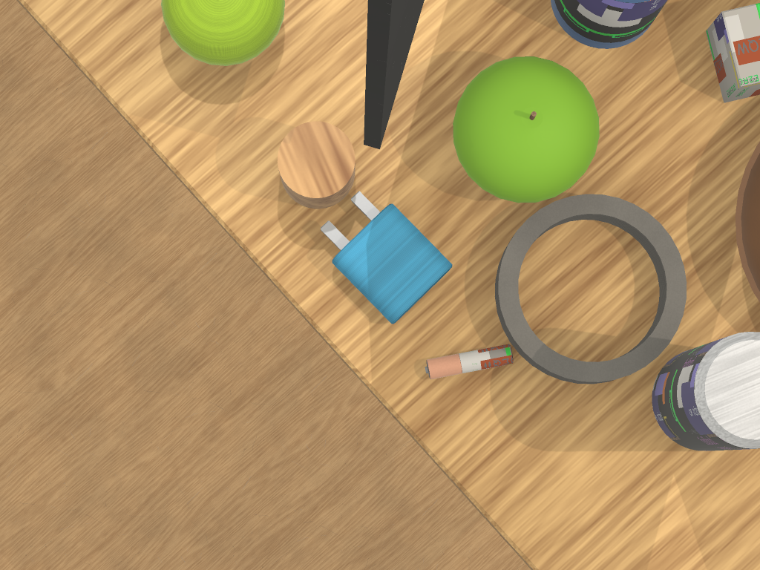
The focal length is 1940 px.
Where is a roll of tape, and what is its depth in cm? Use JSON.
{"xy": [651, 243], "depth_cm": 99.0}
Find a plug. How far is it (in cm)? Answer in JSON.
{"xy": [387, 259], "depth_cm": 98.8}
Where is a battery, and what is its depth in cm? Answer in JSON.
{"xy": [469, 361], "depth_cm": 99.6}
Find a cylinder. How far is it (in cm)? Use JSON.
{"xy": [316, 165], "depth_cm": 97.4}
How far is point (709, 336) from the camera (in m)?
1.01
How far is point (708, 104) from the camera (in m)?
1.02
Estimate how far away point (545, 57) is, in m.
1.02
